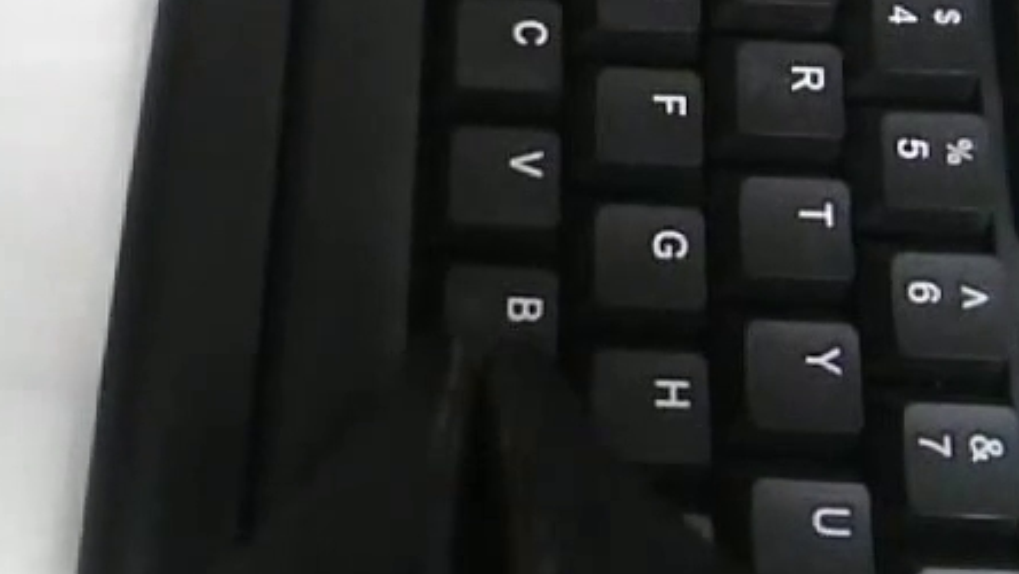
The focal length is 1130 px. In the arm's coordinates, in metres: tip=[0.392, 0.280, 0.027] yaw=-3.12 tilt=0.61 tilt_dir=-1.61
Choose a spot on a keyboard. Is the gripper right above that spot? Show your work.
Keyboard: pixel (685, 24)
Spot straight below the gripper: (465, 474)
Error right in the image ≈ 0.029 m
Error up in the image ≈ 0.060 m
Image right, in the arm's axes = (cos(yaw), sin(yaw)) = (cos(-3.12), sin(-3.12)) = (-1.000, -0.022)
Image up, in the arm's axes = (-sin(yaw), cos(yaw)) = (0.022, -1.000)
Move = error right × image right + error up × image up = 0.029 × (-1.000, -0.022) + 0.060 × (0.022, -1.000) = (-0.028, -0.061) m
Goal = tip + move = (0.392, 0.280) + (-0.028, -0.061) = (0.364, 0.219) m
Distance to move = √((-0.028)² + (-0.061)²) = 0.067 m
Lined up (within 0.02 m)? 0.067 ≥ 0.02, so no
